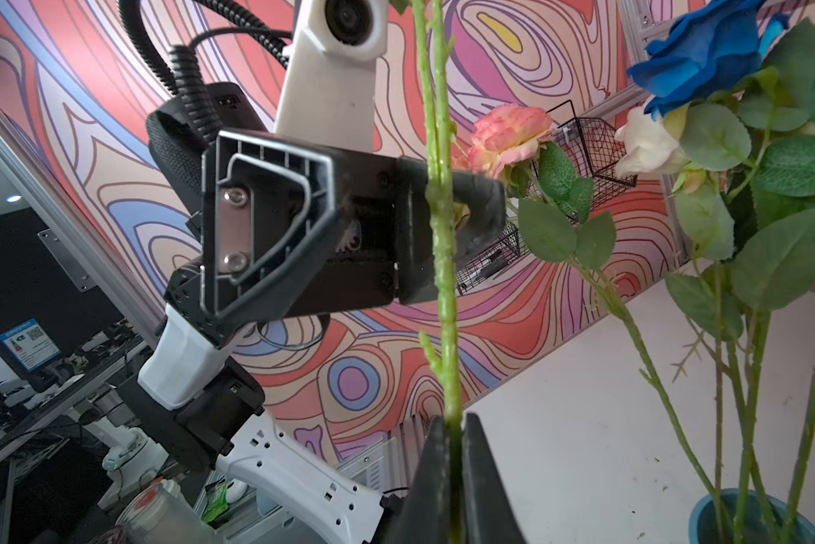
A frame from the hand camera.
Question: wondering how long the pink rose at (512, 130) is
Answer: 2.8 inches.

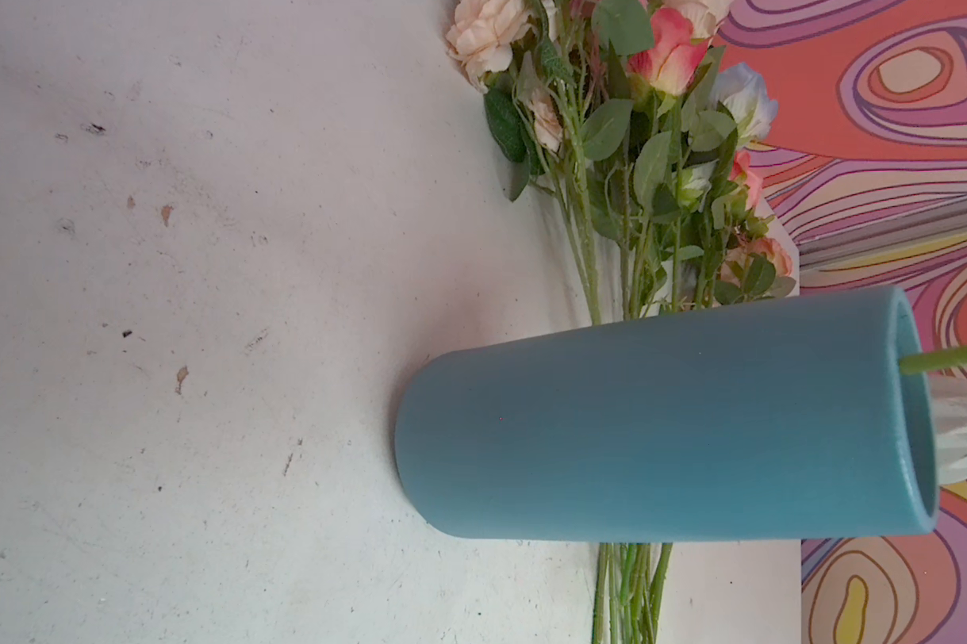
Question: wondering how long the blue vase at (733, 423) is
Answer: 8.5 inches.

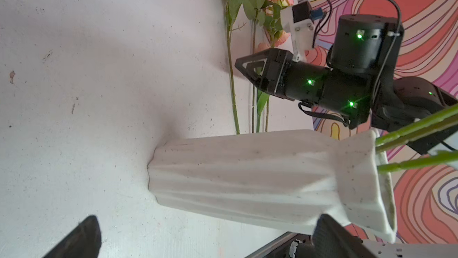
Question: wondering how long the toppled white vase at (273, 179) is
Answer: 9.5 inches.

